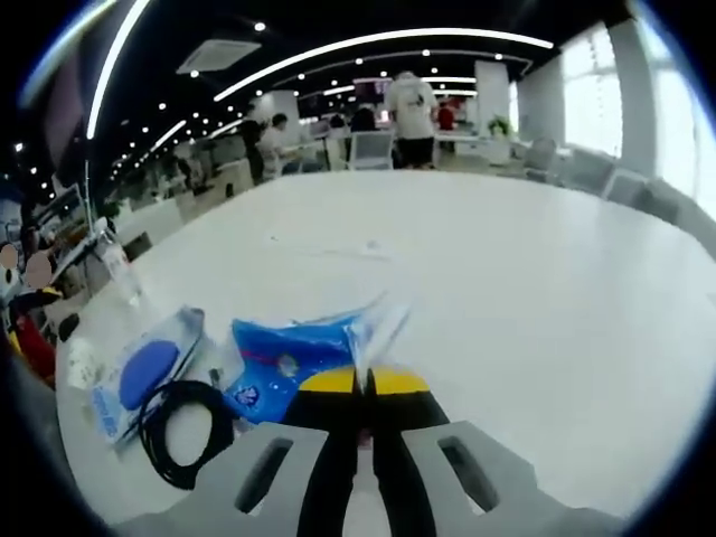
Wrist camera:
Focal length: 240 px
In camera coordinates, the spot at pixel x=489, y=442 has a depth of 4 centimeters.
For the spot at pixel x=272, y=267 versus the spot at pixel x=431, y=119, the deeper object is the spot at pixel x=431, y=119.
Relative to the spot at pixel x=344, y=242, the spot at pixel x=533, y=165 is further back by 148 centimeters.
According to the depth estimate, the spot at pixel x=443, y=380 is 16 centimeters from the camera.
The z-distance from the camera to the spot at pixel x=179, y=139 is 361 centimeters.
